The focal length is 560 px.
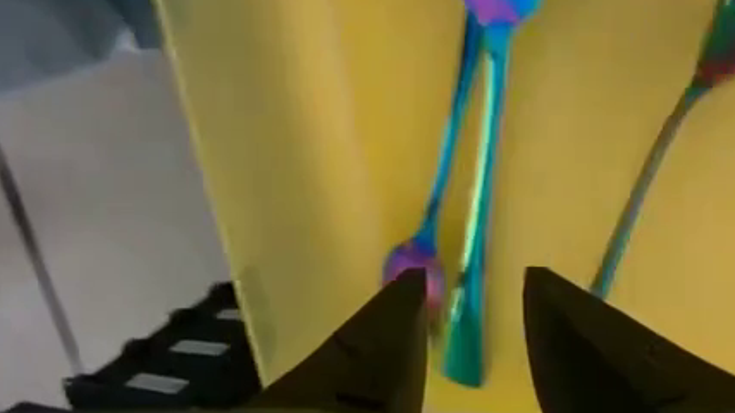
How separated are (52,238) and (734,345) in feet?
6.324

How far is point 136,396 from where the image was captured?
376 mm

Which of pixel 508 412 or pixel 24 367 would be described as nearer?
pixel 508 412

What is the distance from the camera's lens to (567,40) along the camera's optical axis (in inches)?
6.29

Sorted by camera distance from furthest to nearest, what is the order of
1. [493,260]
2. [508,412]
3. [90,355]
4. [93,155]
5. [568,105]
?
[90,355]
[93,155]
[508,412]
[493,260]
[568,105]

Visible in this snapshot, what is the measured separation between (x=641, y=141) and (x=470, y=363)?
9.7 cm

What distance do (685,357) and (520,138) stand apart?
11.7cm

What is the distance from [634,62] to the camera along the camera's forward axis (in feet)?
0.504

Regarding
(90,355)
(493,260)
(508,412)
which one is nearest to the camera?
(493,260)

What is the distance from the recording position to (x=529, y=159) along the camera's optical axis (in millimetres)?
178

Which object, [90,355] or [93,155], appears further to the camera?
[90,355]

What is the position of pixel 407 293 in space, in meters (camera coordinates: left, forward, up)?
(-0.007, 0.091, -0.014)

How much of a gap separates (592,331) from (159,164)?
1497 mm

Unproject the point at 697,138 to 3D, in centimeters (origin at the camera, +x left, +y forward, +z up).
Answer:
(-9.5, 15.2, 2.0)

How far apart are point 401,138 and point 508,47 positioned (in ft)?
0.163

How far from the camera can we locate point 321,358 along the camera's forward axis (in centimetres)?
7.0

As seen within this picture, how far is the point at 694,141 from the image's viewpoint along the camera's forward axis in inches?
6.02

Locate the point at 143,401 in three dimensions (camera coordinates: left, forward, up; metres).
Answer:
(0.139, 0.372, -0.123)

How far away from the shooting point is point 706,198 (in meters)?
0.157

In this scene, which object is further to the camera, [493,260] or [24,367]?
[24,367]

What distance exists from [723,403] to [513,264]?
139 millimetres

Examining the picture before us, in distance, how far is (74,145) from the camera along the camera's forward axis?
62.67 inches

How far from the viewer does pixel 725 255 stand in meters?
0.160
